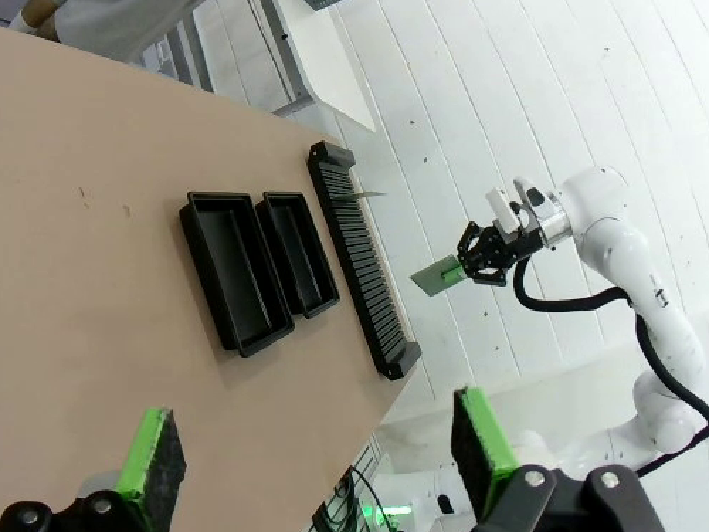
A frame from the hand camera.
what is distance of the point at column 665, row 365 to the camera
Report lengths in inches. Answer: 29.9 inches
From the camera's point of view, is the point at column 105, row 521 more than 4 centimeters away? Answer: yes
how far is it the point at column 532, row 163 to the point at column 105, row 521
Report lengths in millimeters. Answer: 2109 millimeters
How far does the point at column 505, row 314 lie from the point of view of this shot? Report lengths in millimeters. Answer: 2067 millimeters
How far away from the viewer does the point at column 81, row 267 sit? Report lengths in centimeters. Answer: 39.4 centimeters
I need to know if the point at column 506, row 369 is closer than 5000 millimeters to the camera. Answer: yes
